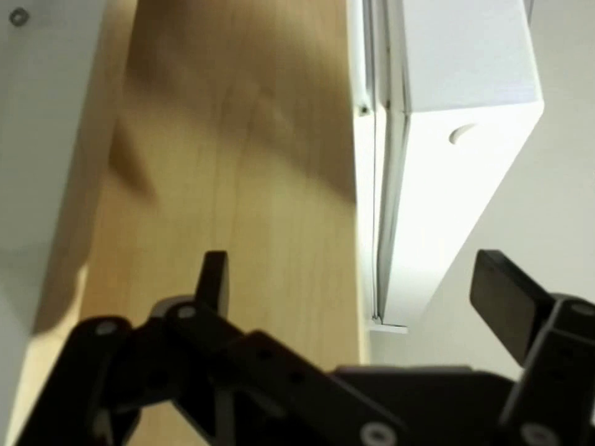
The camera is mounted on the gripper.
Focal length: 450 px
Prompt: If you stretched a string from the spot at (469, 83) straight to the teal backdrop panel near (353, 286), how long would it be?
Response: teal backdrop panel not visible

Prompt: Point to the plain wood panel, then give the depth in inches.
Response: (254, 241), 7.5 in

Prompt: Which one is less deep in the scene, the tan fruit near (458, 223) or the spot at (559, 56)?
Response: not in view

